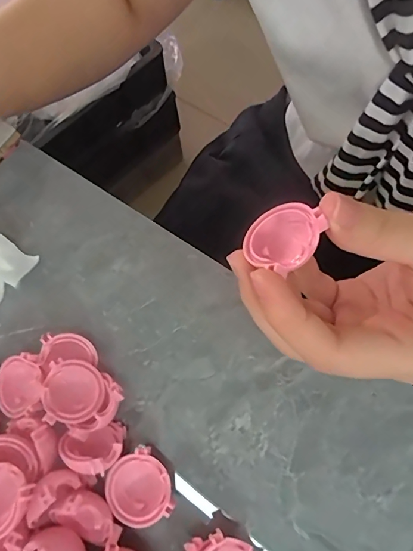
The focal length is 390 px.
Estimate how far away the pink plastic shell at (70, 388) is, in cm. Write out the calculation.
Endpoints: (73, 359), (73, 424)
True size ≈ 3.1 cm
Size in the image = 424 - 359 = 65 px
Depth = focal length × true size / size in the image = 390 × 3.1 / 65 = 18.6 cm
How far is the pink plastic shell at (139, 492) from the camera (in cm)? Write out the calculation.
Endpoints: (119, 458), (159, 520)
True size ≈ 3.4 cm
Size in the image = √((159 - 119)² + (520 - 458)²) = 74 px
Depth = focal length × true size / size in the image = 390 × 3.4 / 74 = 17.9 cm
